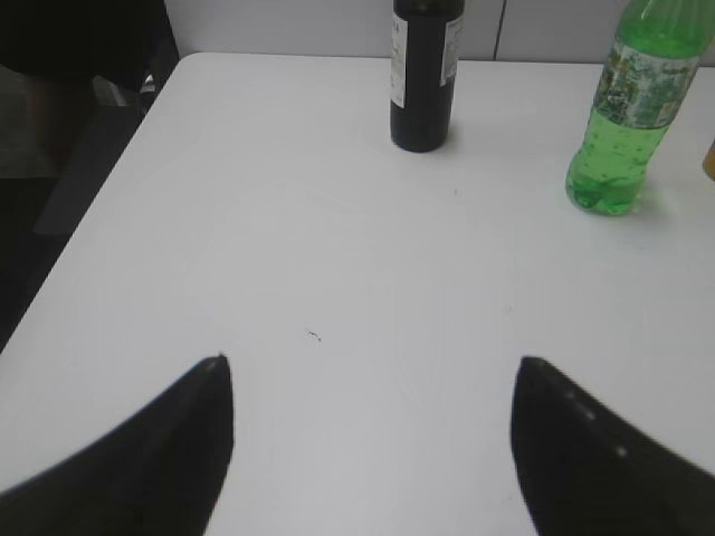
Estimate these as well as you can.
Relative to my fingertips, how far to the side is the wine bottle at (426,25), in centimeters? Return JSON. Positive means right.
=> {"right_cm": 4.7}
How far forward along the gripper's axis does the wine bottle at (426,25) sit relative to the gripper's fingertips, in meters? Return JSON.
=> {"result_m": 0.367}
